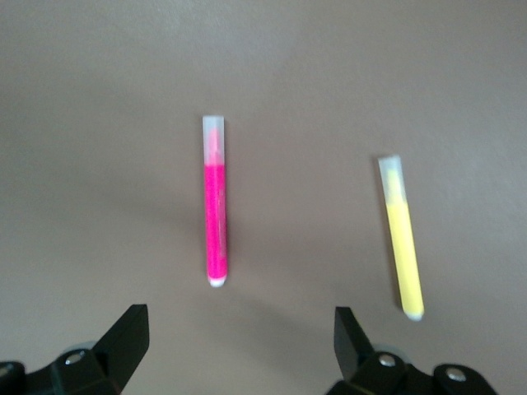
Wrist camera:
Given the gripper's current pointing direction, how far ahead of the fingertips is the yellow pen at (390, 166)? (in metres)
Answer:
approximately 0.079 metres
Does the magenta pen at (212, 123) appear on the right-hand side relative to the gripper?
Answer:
no
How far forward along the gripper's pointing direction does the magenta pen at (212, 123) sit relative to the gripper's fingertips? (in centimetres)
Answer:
approximately 8.6 centimetres
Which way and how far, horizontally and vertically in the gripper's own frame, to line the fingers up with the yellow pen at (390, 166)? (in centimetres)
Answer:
10.4 centimetres right / 7.5 centimetres up
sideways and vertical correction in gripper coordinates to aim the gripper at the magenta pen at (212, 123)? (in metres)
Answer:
0.027 metres left / 0.106 metres up
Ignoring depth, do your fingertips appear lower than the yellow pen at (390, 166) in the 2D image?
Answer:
yes
